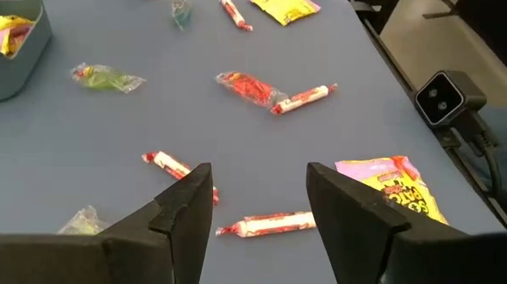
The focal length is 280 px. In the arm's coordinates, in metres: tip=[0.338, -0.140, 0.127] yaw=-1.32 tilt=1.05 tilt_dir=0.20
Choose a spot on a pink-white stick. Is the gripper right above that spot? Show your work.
Pink-white stick: pixel (266, 226)
Where the gripper would land: (232, 267)
Error right in the image ≈ 0.027 m
Error up in the image ≈ 0.027 m
Image right, in the arm's axes = (cos(yaw), sin(yaw)) = (cos(-1.32), sin(-1.32)) = (0.248, -0.969)
Image up, in the arm's axes = (-sin(yaw), cos(yaw)) = (0.969, 0.248)
Move = error right · image right + error up · image up = 0.027 · (0.248, -0.969) + 0.027 · (0.969, 0.248) = (0.033, -0.019) m
New position = tip + move = (0.338, -0.140) + (0.033, -0.019) = (0.371, -0.159) m
Length of the move = √(0.033² + (-0.019)²) = 0.038 m
Lined up (within 0.02 m)? 0.038 ≥ 0.02, so no
